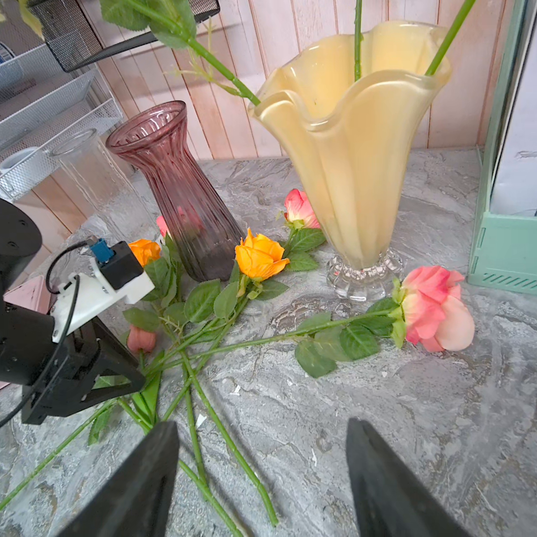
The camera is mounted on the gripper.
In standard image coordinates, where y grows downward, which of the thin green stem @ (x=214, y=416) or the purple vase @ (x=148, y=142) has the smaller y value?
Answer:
The purple vase.
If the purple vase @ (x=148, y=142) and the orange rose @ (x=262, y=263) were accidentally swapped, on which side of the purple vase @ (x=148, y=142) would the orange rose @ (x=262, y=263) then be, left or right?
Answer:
Left.
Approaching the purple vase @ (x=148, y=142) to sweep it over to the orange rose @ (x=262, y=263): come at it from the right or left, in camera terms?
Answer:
Left.
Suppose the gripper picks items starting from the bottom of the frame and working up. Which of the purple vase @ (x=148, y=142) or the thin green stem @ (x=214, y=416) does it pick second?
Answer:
The purple vase.
